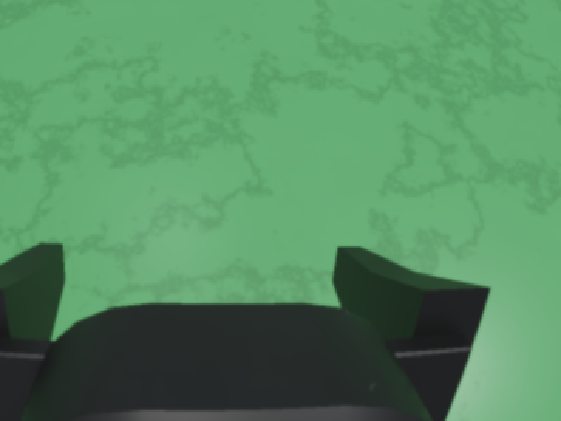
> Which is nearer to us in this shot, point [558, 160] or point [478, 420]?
point [478, 420]
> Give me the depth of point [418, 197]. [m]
0.293 m
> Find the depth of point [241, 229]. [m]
0.269 m
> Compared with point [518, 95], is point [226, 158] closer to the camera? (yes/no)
yes
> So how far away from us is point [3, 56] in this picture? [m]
0.307 m
